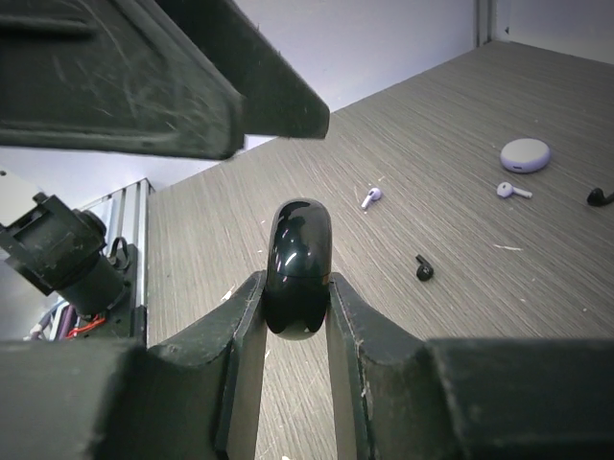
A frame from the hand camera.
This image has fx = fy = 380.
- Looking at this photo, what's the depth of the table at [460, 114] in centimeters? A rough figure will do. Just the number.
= 55
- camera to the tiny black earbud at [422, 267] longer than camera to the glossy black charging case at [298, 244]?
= Yes.
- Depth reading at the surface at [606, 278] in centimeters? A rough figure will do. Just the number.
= 30
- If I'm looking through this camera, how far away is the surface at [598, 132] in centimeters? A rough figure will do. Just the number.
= 43
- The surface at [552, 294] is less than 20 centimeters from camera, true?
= No.
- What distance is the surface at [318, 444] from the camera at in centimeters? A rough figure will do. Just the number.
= 28
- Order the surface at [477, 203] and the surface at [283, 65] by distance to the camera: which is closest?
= surface at [283, 65]
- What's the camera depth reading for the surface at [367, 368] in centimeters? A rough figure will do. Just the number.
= 5
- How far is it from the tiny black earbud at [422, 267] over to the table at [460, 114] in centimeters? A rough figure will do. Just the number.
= 30
